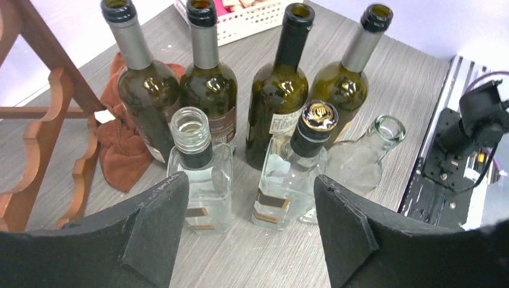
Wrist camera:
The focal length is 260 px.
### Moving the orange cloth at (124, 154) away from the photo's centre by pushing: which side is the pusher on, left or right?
right

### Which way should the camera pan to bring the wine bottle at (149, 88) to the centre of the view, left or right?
left

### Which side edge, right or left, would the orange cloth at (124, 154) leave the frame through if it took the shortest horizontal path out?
left

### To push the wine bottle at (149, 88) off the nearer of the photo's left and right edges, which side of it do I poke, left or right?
right

